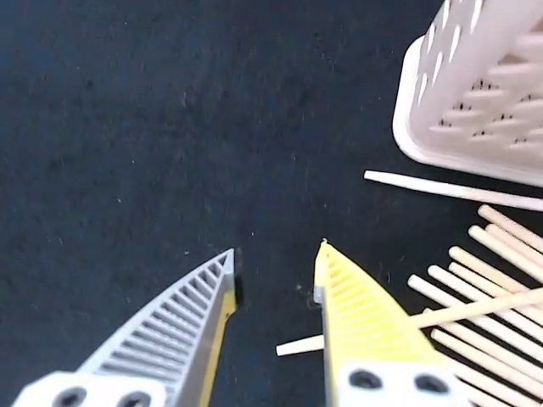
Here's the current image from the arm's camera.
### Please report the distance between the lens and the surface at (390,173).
about 18.2 cm

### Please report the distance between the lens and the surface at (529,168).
about 17.0 cm

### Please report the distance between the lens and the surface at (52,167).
about 19.0 cm

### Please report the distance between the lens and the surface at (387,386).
about 7.1 cm

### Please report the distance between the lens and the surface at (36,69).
about 20.3 cm

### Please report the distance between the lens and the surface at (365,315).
about 9.4 cm

